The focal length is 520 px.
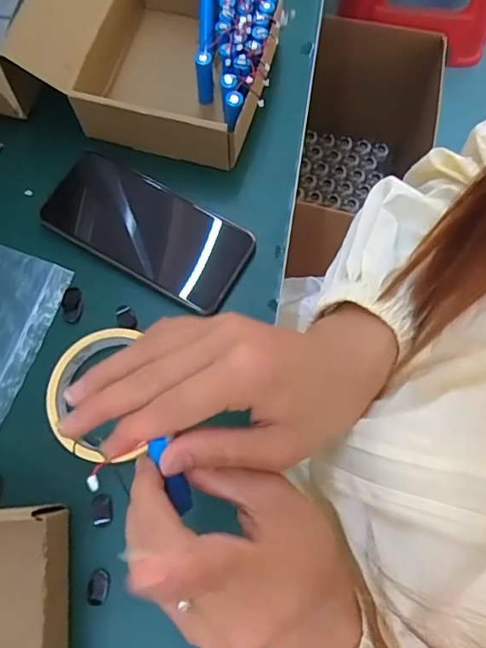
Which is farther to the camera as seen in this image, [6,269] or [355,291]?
[6,269]

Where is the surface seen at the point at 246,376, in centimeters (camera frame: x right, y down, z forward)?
(0.1, 2.1, 21.9)

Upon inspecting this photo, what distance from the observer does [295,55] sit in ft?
1.519

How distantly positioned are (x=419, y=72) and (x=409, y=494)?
0.958m

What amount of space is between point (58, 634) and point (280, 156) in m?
0.371

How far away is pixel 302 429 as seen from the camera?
237 mm

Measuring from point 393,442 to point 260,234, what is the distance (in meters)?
0.233

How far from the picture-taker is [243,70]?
0.399 metres

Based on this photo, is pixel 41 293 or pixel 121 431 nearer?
pixel 121 431

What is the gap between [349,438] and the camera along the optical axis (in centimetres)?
25.5

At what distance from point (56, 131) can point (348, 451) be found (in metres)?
0.368

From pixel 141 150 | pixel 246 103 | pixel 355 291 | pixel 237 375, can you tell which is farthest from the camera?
pixel 141 150

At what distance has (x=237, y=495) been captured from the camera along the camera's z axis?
0.239 m

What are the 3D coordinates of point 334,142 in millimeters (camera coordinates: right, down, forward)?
(215, -424, 1188)

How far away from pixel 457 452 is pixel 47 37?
0.403 meters

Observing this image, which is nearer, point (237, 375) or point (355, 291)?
point (237, 375)

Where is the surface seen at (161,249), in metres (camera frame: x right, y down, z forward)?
(-0.165, -0.151, 1.045)

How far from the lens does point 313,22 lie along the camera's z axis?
0.478m

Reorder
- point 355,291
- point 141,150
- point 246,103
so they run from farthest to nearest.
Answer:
point 141,150 → point 246,103 → point 355,291

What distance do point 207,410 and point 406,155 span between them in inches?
43.45

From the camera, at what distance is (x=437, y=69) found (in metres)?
0.950

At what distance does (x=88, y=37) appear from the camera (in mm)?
405

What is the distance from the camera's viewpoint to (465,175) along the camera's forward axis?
1.109ft
